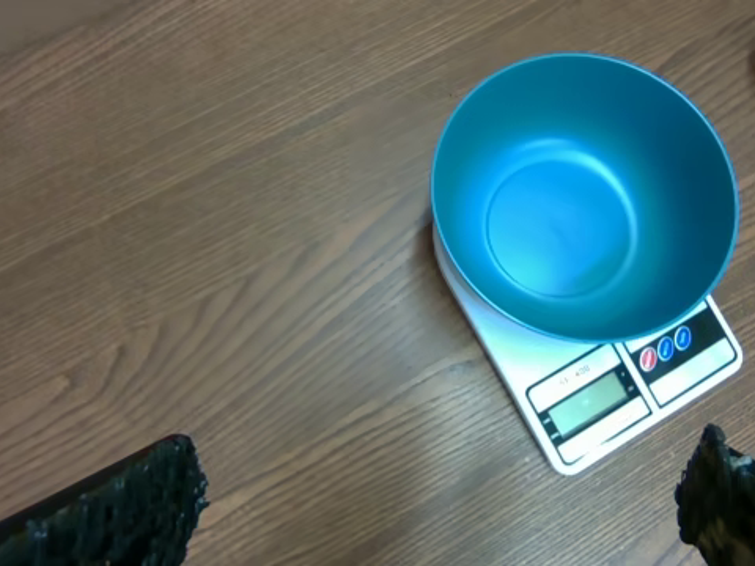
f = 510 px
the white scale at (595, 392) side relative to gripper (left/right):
right
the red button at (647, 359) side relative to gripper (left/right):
right
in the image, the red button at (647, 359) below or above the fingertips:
above
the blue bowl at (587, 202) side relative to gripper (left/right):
right
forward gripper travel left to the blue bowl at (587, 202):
10.2 inches
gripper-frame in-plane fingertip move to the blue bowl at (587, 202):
right 3.6 inches, down 1.1 inches
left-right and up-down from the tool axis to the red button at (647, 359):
right 5.1 inches, down 4.8 inches
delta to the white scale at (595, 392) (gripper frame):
right 3.7 inches, down 5.3 inches, forward 7.7 inches
